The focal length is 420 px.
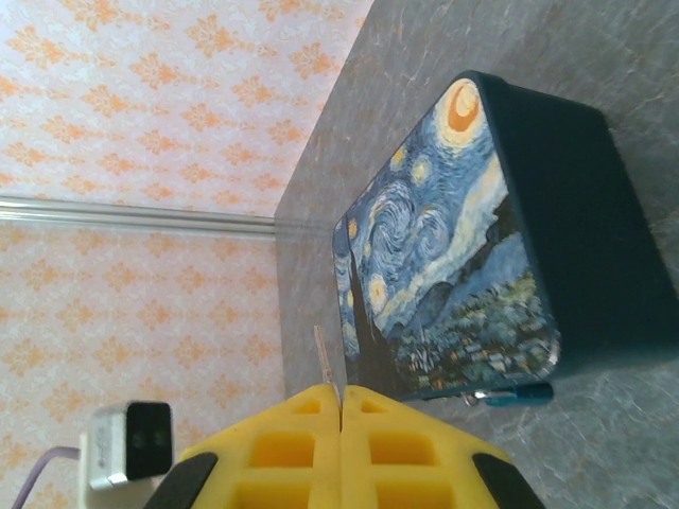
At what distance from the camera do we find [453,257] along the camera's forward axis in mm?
178

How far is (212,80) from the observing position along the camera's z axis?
1.785 feet

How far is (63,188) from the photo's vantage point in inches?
28.22

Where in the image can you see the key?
[326, 358]

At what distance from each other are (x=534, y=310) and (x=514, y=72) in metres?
0.176

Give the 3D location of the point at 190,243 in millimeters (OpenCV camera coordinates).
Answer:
(-308, -15, 833)

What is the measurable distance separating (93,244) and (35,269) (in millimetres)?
99

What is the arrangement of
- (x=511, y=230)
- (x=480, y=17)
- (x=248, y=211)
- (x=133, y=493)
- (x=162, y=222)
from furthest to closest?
(x=248, y=211) > (x=162, y=222) > (x=480, y=17) > (x=133, y=493) > (x=511, y=230)

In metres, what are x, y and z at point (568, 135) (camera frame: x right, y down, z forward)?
(0.096, -0.050, 0.177)

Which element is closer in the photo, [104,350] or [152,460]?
[152,460]

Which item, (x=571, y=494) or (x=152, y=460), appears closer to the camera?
(x=571, y=494)

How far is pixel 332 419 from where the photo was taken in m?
0.075

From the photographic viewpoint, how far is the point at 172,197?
78.3 centimetres

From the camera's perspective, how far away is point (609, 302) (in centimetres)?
14.5

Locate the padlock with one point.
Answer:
[509, 395]

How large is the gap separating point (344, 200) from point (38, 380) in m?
0.572

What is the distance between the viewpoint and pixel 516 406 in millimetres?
237

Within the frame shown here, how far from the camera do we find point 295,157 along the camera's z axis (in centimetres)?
70.8

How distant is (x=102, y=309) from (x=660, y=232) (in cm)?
79.4
